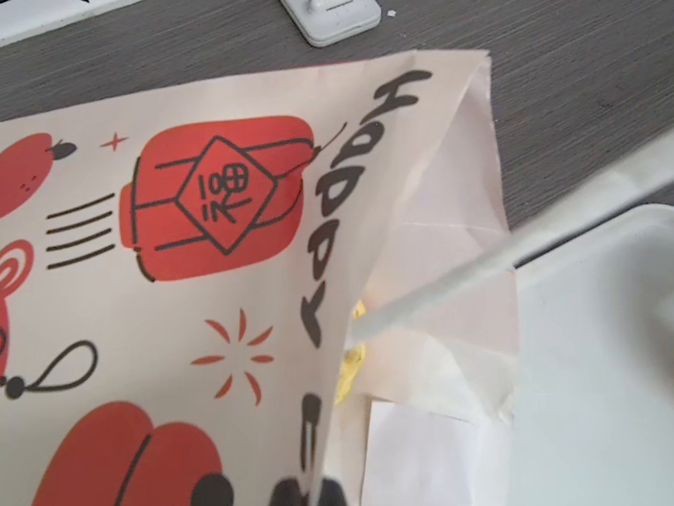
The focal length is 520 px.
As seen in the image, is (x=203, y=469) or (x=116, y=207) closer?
(x=203, y=469)

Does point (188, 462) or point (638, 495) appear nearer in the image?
point (188, 462)

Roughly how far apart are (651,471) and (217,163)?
273mm

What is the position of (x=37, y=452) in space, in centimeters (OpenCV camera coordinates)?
(-8.3, 5.1, 14.2)

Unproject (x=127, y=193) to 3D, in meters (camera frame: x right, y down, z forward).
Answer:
(-0.071, -0.019, 0.170)

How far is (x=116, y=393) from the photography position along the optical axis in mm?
141

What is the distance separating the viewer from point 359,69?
0.490 ft

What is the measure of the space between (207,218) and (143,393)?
0.163ft

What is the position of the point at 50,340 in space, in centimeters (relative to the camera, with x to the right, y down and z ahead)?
(-8.8, 2.5, 15.6)

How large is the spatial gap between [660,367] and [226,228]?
278 mm

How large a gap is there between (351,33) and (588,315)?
0.253 metres

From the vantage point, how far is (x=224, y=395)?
131 mm

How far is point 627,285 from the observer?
1.096 ft

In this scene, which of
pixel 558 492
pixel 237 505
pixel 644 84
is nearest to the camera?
pixel 237 505

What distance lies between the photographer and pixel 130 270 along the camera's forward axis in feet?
0.518

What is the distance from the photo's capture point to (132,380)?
0.465 ft

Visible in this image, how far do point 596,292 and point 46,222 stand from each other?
0.993ft

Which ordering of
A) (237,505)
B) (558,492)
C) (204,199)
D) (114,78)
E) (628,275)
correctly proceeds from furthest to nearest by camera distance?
(114,78)
(628,275)
(558,492)
(204,199)
(237,505)

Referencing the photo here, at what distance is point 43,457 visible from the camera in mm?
141

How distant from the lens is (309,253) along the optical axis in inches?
4.94

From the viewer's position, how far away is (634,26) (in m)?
0.437

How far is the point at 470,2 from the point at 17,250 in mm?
395

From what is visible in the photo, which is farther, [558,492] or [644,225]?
[644,225]
